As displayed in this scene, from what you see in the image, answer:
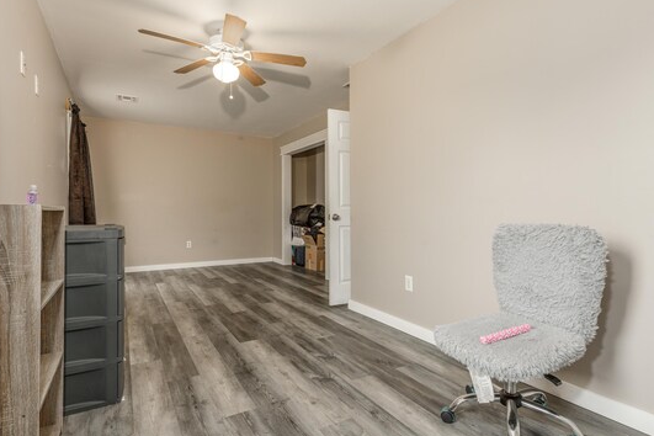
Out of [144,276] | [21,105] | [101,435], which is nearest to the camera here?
[101,435]

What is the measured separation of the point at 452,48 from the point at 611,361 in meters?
2.02

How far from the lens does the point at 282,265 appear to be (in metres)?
6.16

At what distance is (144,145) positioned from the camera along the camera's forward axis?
547 centimetres

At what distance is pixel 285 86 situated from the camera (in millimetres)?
3928

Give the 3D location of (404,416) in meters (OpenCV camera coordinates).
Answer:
(0.37, 0.94, 1.69)

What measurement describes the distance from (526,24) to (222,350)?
2.78 m

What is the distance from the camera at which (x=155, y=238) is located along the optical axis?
5580 mm

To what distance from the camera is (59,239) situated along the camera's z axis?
161 centimetres

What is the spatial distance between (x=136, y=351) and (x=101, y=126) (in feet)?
13.4

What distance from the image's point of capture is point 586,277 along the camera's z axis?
1483 mm

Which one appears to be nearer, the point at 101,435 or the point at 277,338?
the point at 101,435

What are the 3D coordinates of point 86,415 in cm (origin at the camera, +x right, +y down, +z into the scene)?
(-117, 96, 171)

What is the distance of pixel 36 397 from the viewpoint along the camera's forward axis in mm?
1156

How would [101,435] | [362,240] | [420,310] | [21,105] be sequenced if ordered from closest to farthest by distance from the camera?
1. [101,435]
2. [21,105]
3. [420,310]
4. [362,240]

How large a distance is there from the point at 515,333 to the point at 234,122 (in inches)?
193

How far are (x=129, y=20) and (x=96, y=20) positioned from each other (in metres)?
0.25

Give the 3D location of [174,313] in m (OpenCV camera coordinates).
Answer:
(-1.44, 0.90, 3.33)

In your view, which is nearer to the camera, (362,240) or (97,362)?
(97,362)

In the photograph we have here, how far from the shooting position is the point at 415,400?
6.00ft

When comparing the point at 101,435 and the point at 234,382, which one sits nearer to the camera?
the point at 101,435

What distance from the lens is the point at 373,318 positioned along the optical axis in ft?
10.4

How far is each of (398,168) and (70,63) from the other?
3184mm
